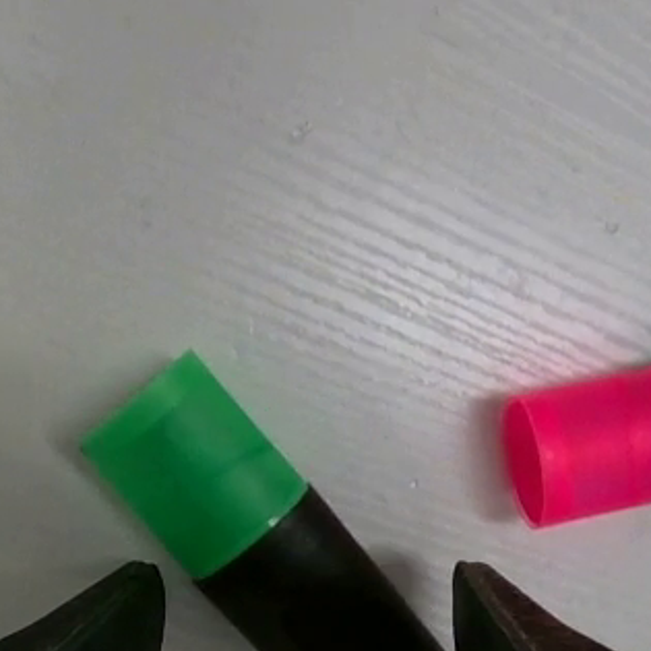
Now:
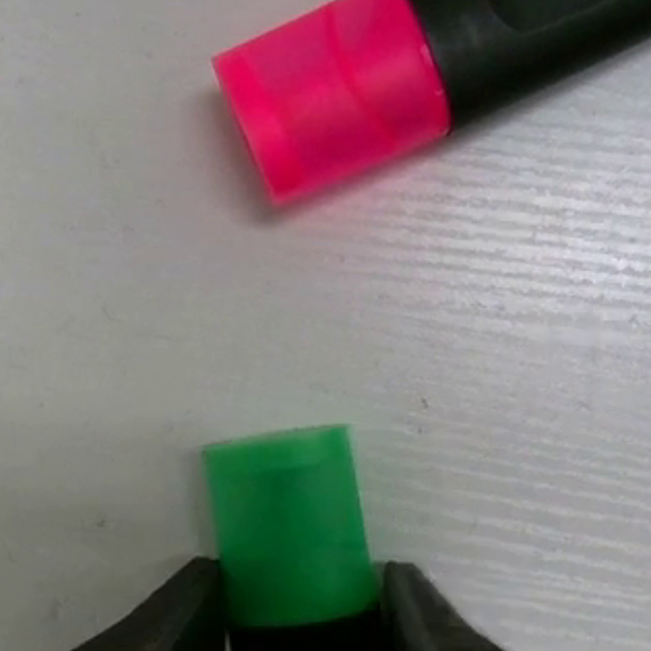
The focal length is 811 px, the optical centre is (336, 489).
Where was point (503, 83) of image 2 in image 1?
out of view
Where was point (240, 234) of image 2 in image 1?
[469, 514]
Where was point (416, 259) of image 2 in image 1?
[602, 570]
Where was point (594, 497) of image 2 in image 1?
out of view
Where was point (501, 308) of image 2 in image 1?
out of view
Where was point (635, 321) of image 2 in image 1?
out of view
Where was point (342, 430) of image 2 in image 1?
moved
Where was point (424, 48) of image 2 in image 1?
out of view
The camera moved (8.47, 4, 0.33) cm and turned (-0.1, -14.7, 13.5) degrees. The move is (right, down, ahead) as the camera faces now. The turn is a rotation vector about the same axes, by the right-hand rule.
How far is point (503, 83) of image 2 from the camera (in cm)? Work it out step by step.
Match in image 1: out of view, so can't triangulate
Depth ≈ 13.0 cm
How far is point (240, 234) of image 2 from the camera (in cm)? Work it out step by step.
Match in image 1: (469, 514)
Lens distortion: small
Without the rotation = (469, 514) rotated by (0.1, 14.7, -13.5) degrees = (698, 454)
Shift in x = 698 - 240 = 458 px
Pixels from centre = 698 - 336 = 362 px
Depth = (focal length × move right - pixels from centre × move ahead) / shift = (811 × 8.47 - 362 × 0.33) / 458 = (6869.17 - 119.46) / 458 = 6749.71 / 458 = 14.7 cm
